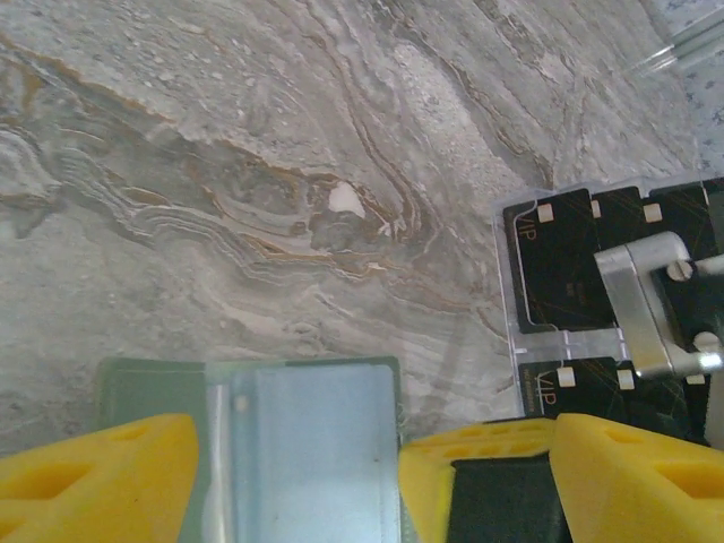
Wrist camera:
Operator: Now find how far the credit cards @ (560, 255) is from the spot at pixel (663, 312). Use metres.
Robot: 0.158 m
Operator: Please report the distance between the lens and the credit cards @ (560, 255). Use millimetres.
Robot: 275 mm
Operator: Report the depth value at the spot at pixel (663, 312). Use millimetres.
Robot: 123 mm
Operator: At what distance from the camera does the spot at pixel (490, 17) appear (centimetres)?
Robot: 35.3 cm
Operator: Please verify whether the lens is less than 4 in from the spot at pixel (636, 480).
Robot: yes
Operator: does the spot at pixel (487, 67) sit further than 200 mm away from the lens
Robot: yes
